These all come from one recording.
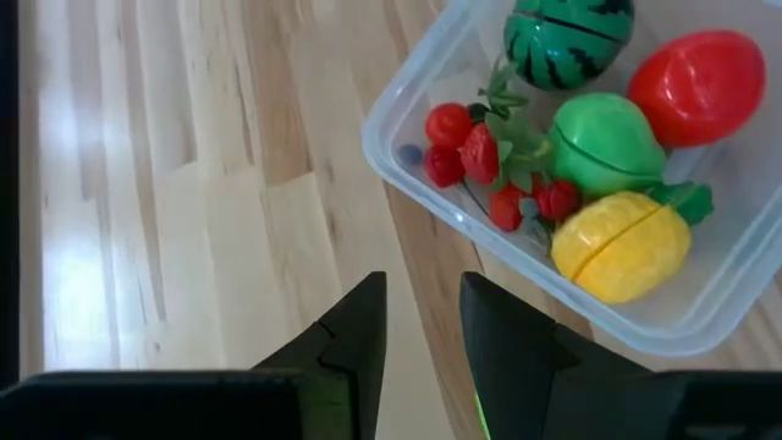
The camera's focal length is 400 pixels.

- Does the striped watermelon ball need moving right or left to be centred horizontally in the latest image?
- Left.
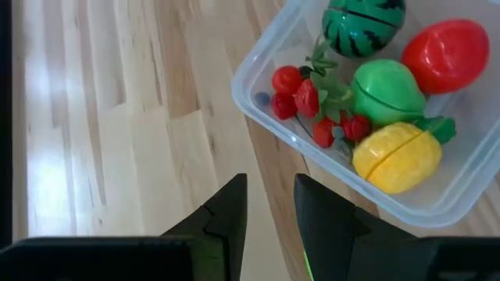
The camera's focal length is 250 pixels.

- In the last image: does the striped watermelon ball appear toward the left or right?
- Right.
